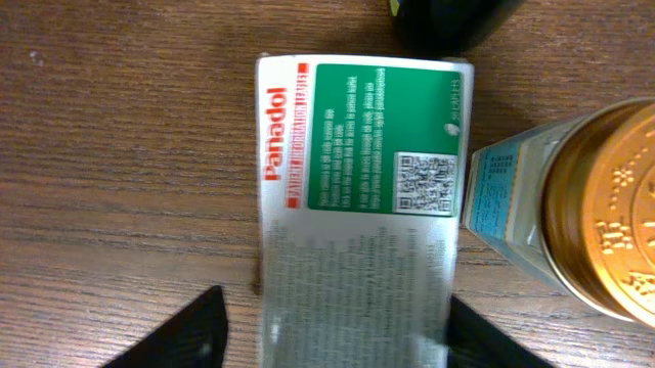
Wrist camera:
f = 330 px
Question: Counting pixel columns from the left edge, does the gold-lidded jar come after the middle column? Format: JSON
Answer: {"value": "yes"}

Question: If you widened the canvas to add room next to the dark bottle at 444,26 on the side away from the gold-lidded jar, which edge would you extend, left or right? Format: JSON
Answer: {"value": "left"}

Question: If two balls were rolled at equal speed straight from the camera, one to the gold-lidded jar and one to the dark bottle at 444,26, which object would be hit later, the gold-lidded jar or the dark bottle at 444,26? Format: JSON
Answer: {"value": "the dark bottle"}

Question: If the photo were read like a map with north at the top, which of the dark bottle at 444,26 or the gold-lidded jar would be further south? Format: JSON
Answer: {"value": "the gold-lidded jar"}

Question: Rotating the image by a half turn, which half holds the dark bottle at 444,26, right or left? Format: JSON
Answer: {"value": "left"}

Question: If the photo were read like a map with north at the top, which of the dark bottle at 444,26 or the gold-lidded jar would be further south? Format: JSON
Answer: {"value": "the gold-lidded jar"}

